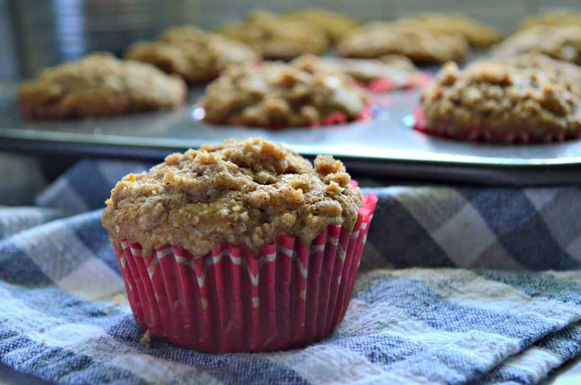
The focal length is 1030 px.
1. Let's figure out how wide the muffin seen at column 239, row 247 is. Give it in mm. Return JSON.
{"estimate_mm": 65}
2. Which of the blurred background muffin seen at column 191, row 53 and the muffin seen at column 239, row 247 is at the greater distance from the camera? Return JSON.
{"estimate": "blurred background muffin"}
3. Quick one: depth of the red paper liner seen at column 246, row 289? Give it in mm. Return JSON.
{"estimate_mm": 267}
